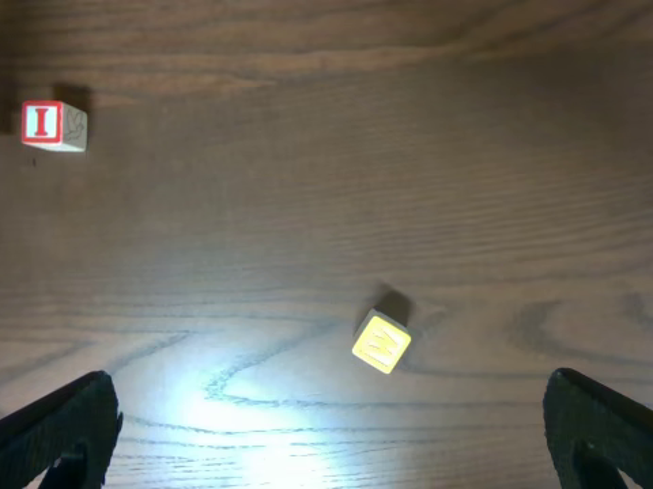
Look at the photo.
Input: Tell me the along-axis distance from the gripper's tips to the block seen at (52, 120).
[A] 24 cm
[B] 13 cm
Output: A
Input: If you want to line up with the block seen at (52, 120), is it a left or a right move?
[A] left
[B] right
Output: A
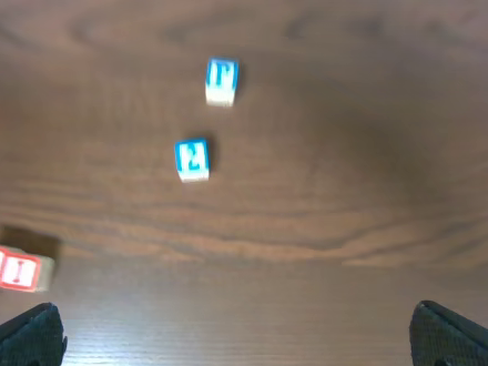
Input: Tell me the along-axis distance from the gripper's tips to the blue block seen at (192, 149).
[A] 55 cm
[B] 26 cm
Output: B
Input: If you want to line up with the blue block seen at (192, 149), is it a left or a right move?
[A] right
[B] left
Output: B
